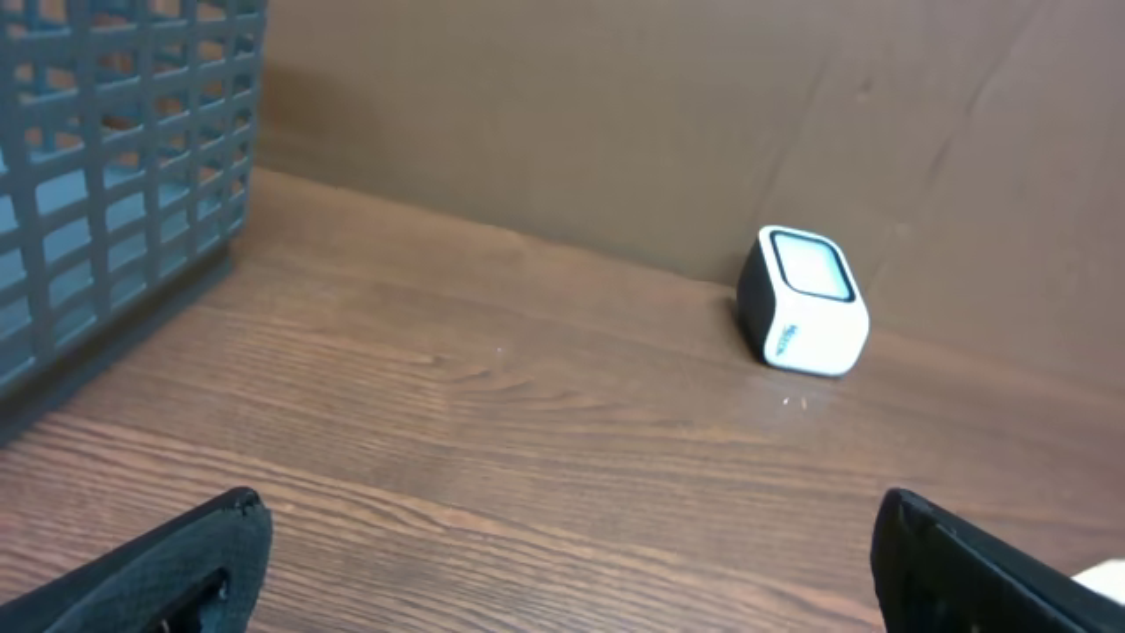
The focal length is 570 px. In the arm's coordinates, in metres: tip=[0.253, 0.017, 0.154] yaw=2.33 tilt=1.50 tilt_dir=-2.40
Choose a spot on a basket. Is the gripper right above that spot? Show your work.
Basket: at (130, 72)
Going straight down, the gripper lands: below the image
Offset right in the image ≈ -0.205 m
Offset up in the image ≈ 0.218 m
Image right, in the arm's axes = (cos(yaw), sin(yaw)) = (cos(2.33), sin(2.33)) = (-0.688, 0.725)
Image up, in the arm's axes = (-sin(yaw), cos(yaw)) = (-0.725, -0.688)
Move = offset right × image right + offset up × image up = -0.205 × (-0.688, 0.725) + 0.218 × (-0.725, -0.688) = (-0.017, -0.299) m
Target = tip + move = (0.253, 0.017) + (-0.017, -0.299) = (0.236, -0.282) m
Length of the move = √((-0.017)² + (-0.299)²) = 0.299 m
Lined up (within 0.02 m)? 0.299 ≥ 0.02, so no
